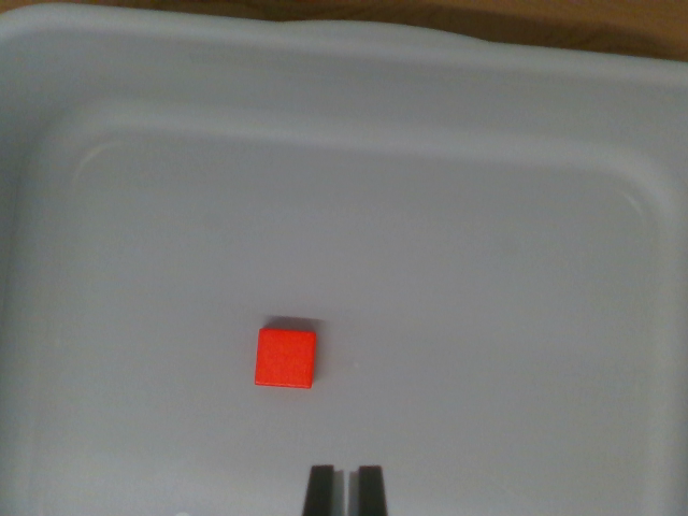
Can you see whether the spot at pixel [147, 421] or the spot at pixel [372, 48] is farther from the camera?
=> the spot at pixel [147, 421]
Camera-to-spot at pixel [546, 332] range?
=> 540mm
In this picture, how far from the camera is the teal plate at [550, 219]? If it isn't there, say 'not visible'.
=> not visible
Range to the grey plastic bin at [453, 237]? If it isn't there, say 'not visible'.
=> 542mm
